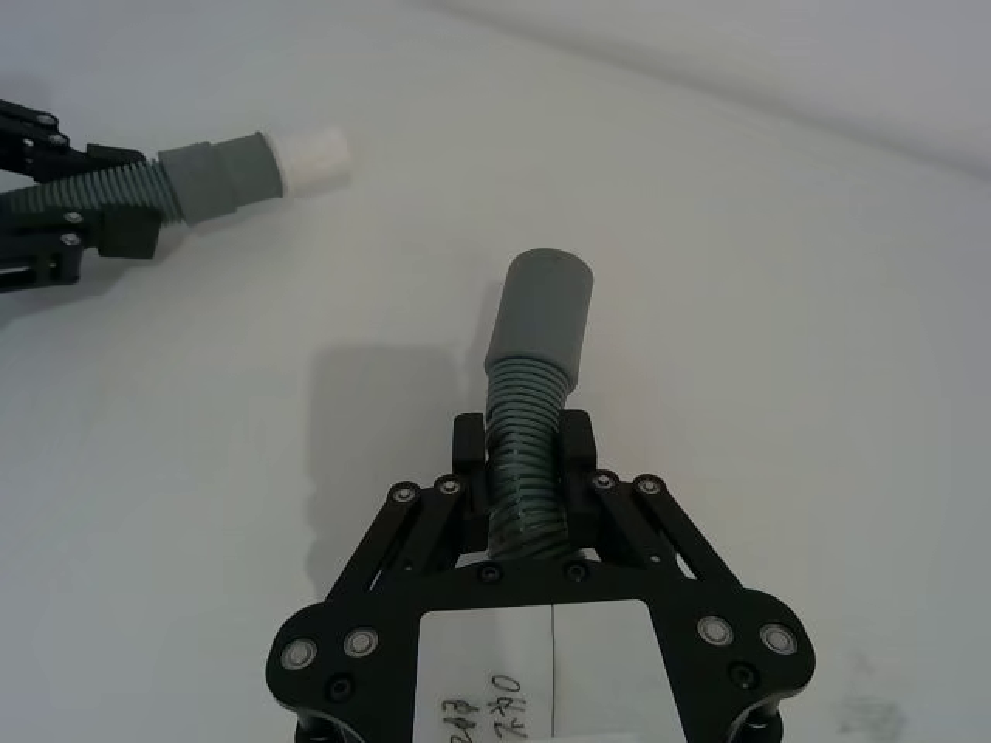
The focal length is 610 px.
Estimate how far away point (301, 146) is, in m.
0.217
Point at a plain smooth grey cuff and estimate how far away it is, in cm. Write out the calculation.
Position in the image: (542, 307)
Edge pixels: (499, 306), (584, 326)
Span in the image = sqrt((584 - 499)^2 + (326 - 306)^2) = 87 px
Actual span ≈ 2.5 cm
Depth = focal length * actual span / span in the image = 610 * 2.5 / 87 = 17.5 cm
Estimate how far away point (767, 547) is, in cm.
17.1
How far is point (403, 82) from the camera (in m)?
0.259
